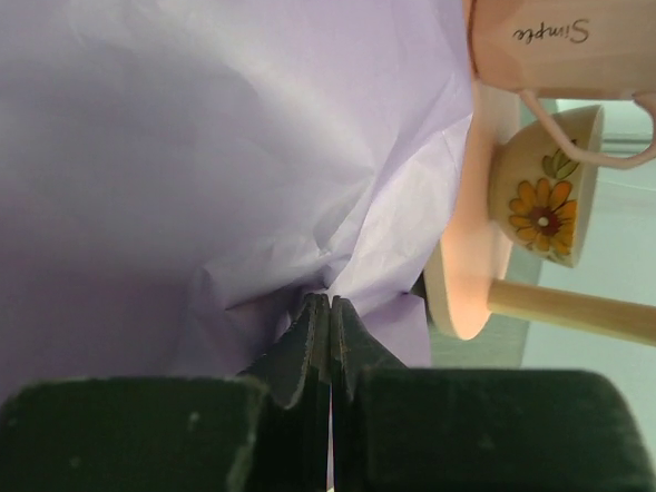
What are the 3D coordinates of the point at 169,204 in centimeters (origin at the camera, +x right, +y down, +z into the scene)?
(-4.1, -1.1, 11.4)

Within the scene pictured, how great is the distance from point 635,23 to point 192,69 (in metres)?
0.196

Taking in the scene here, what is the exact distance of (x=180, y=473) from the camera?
0.097ft

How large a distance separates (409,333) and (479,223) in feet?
0.522

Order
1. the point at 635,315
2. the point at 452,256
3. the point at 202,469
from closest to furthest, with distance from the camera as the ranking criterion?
the point at 202,469
the point at 452,256
the point at 635,315

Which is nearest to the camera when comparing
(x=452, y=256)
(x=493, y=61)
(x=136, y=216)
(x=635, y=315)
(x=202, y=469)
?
(x=202, y=469)

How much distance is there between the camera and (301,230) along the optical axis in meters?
0.139

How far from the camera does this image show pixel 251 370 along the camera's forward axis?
8.4 centimetres

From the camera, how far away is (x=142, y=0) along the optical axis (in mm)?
97

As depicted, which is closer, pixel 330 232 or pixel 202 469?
pixel 202 469

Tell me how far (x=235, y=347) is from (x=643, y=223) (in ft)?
2.781

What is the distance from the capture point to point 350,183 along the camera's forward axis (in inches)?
5.66

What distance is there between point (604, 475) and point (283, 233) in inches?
4.47

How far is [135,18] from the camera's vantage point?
3.83 inches

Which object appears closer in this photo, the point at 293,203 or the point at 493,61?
the point at 293,203

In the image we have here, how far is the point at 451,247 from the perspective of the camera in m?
0.276

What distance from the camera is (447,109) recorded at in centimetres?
17.1

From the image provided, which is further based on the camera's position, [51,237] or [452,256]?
[452,256]

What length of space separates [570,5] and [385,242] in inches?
5.87

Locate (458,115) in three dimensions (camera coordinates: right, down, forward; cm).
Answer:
(5.3, -5.3, 17.6)

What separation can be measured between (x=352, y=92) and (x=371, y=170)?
2.6cm

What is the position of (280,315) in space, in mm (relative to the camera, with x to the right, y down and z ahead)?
(-15, 22, 141)

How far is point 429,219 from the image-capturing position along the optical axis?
0.177 meters
